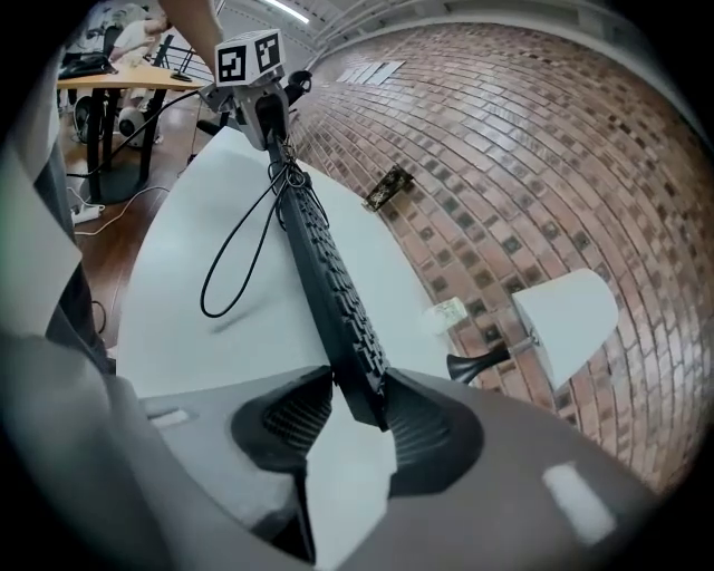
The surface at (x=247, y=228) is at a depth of 18 centimetres.
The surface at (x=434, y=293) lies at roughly 51 centimetres from the camera.
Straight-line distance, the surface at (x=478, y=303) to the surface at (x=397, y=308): 28 centimetres.
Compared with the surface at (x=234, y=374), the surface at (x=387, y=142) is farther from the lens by 58 centimetres.
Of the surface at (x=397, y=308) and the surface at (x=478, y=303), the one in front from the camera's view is the surface at (x=397, y=308).
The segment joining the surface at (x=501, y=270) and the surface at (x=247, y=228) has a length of 57 centimetres.
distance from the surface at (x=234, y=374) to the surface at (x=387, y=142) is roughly 99 centimetres
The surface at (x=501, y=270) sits 38 centimetres from the camera.
